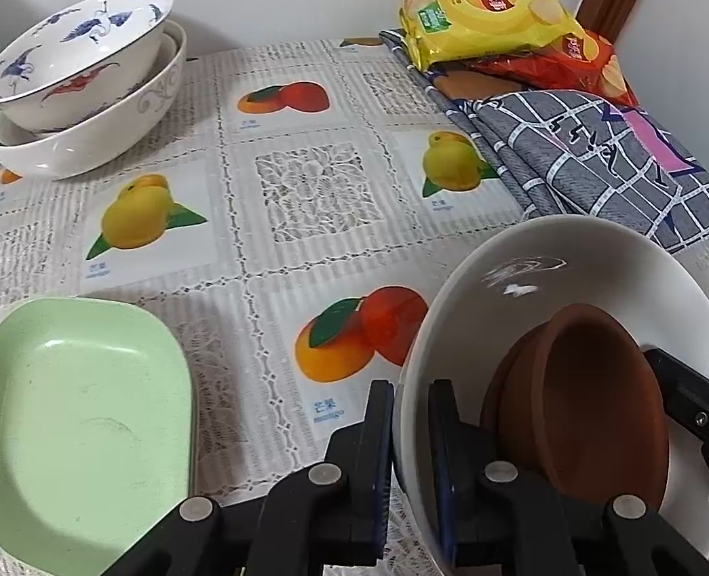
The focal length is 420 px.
> Of point (419, 399) and point (210, 381), is the latter farther from the camera?
Yes
> Camera distance of point (74, 150), in cm? Round it.
23
> How much distance separates the camera from point (272, 247), in cm? Round it.
26
> Estimate the camera's range to point (604, 11). [cm] Round it.
45
> Which object, point (444, 138) or point (349, 367), has more distance to the camera?
point (444, 138)
